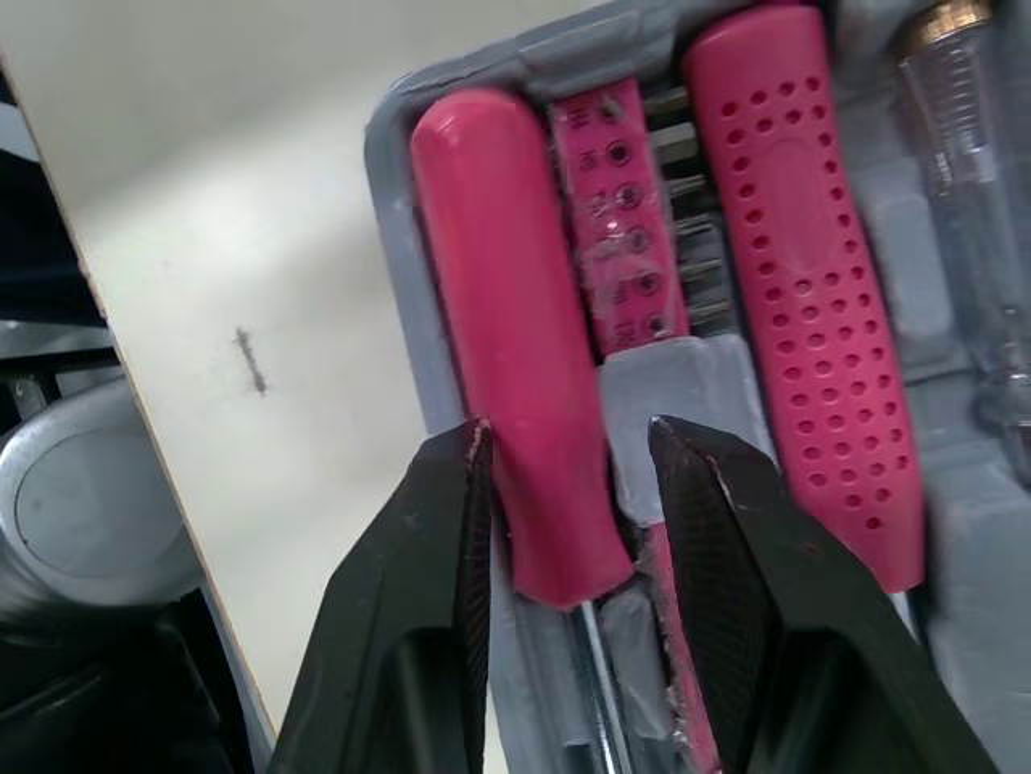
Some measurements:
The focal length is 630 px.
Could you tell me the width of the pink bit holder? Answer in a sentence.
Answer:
It's about 0.017 m across.
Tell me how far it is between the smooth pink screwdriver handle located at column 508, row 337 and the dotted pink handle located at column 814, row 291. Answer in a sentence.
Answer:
The distance is about 0.055 m.
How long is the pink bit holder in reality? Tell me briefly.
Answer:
0.047 m.
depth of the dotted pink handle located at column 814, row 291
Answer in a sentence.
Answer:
I'd say 0.111 m.
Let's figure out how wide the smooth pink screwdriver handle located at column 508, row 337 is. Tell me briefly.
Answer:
Around 0.024 m, I'd say.
